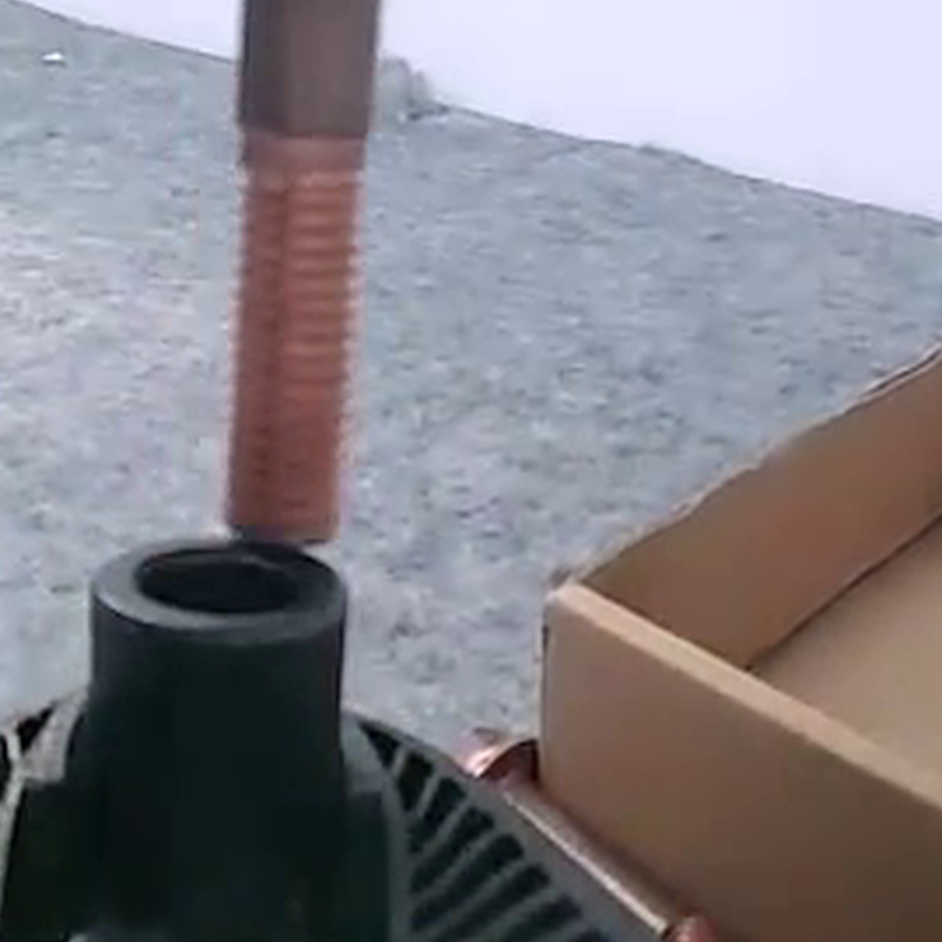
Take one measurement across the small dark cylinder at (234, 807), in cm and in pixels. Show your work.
Physical size ≈ 1.8 cm
Endpoints: (89, 807), (344, 807)
Size in pixels = 344 − 89 = 255 px
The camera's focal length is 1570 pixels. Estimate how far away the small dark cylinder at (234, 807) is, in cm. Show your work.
Depth = focal length × physical size / size in pixels = 1570 × 1.8 / 255 = 11.1 cm
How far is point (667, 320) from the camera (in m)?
0.379
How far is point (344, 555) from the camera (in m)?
0.291
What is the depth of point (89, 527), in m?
0.302
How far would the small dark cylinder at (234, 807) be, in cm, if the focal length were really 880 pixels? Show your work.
Depth = focal length × physical size / size in pixels = 880 × 1.8 / 255 = 6.2 cm
